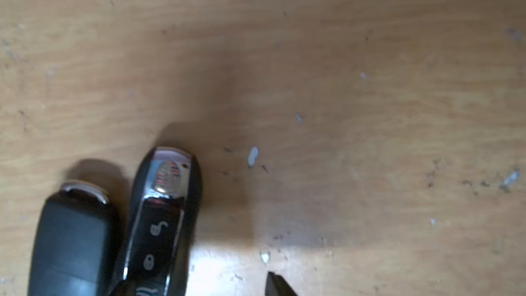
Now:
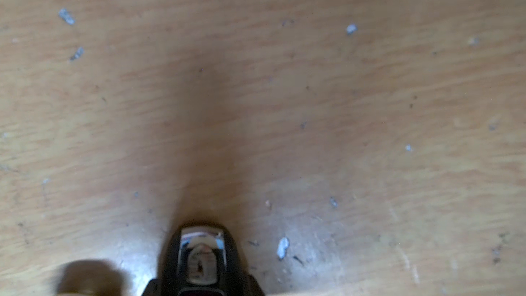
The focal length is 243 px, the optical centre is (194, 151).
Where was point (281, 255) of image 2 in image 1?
[251, 163]
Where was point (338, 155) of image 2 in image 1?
[305, 76]
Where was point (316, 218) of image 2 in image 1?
[283, 131]
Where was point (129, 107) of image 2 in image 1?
[133, 12]
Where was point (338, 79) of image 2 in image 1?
[310, 8]
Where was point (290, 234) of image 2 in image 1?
[260, 144]
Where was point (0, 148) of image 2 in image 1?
[13, 37]
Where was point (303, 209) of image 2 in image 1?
[273, 121]
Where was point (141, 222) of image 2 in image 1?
[131, 120]
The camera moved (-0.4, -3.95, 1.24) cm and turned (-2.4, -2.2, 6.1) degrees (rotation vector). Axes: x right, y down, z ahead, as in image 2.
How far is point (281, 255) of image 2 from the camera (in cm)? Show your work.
Same point in image 1: (251, 163)
Lens distortion: small, but non-square pixels can throw off triangulation
Estimated depth: about 9.3 cm
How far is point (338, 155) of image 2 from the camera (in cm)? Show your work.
Same point in image 1: (305, 76)
Lens distortion: small
Without the rotation = (305, 76) rotated by (2.4, 2.2, -6.1) degrees = (309, 51)
Shift in y = 51 - 155 = -104 px
Pixels from centre = 51 - 151 = -100 px
Depth = (focal length * move down - pixels from centre * move ahead) / shift = (243 * (-3.95) - (-100) * 1.24) / (-104) = (-959.85 - (-124)) / (-104) = -835.85 / (-104) = 8.0 cm
